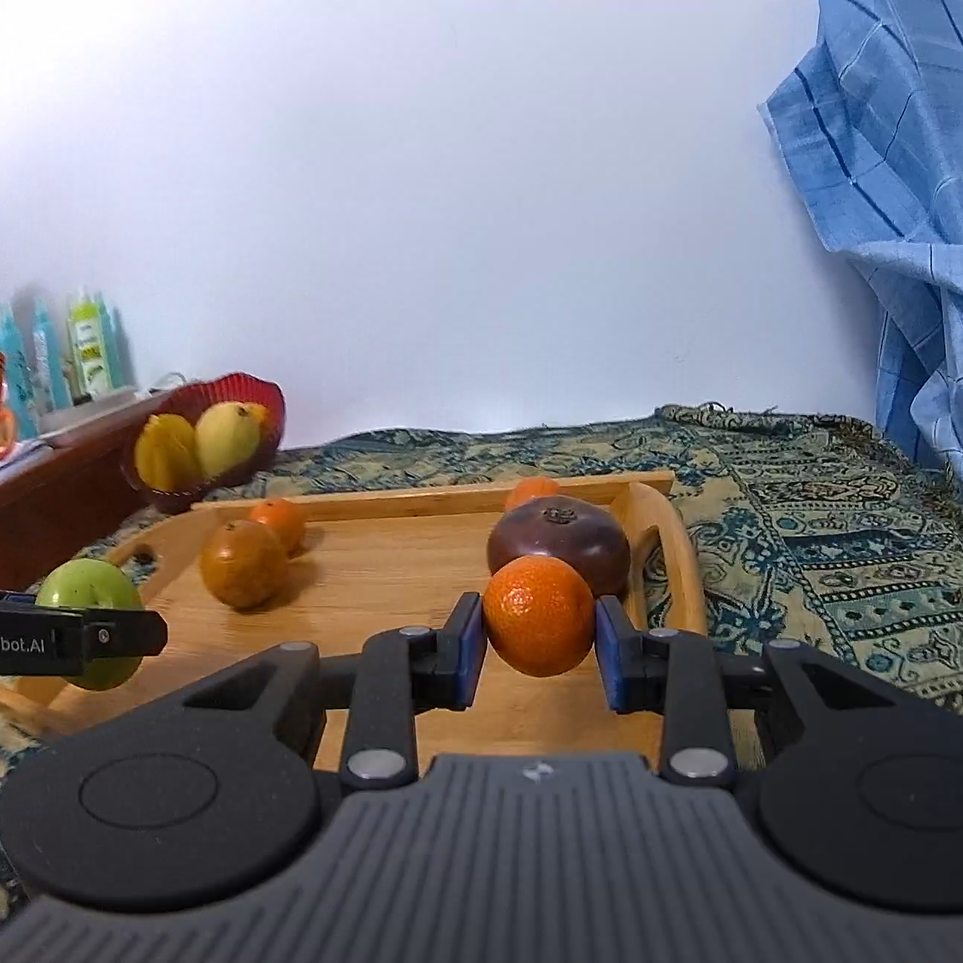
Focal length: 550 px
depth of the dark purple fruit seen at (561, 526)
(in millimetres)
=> 241 millimetres.
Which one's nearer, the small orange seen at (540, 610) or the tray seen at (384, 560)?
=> The small orange.
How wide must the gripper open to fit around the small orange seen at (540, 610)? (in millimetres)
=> 26 millimetres.
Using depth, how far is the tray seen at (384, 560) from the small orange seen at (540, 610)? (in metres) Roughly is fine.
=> 0.22 metres.
